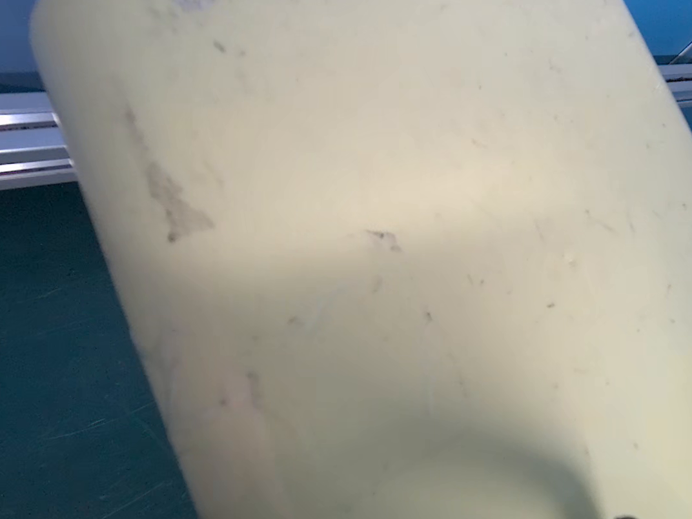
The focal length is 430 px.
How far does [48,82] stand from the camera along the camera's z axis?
0.099 metres

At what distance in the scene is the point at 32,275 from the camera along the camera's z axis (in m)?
0.308

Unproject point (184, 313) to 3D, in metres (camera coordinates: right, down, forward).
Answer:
(-0.029, 0.010, 0.087)

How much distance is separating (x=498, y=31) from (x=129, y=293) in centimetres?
11.8

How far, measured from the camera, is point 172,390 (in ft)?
0.285

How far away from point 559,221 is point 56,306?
308 millimetres

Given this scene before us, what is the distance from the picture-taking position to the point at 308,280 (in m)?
0.094

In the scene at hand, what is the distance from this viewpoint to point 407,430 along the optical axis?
0.091 meters

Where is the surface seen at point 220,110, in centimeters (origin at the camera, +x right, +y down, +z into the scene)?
(-2.6, -3.0, 9.8)

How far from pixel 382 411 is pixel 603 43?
0.456ft

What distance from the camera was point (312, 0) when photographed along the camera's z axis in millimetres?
111

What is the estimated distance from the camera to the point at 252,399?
85 millimetres

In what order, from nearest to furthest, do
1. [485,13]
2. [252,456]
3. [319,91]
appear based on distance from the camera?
[252,456]
[319,91]
[485,13]

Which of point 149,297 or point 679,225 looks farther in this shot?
point 679,225

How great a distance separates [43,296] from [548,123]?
0.313 meters

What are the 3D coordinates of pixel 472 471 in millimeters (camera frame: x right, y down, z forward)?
(28, 44, 92)

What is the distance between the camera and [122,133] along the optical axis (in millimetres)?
92

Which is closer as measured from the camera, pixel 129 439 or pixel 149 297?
pixel 149 297

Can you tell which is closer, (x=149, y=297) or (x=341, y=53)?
(x=149, y=297)

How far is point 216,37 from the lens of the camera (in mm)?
102

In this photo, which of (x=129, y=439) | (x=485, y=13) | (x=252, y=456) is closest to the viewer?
(x=252, y=456)

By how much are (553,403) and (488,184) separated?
5.5 cm

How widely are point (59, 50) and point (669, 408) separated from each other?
167 millimetres
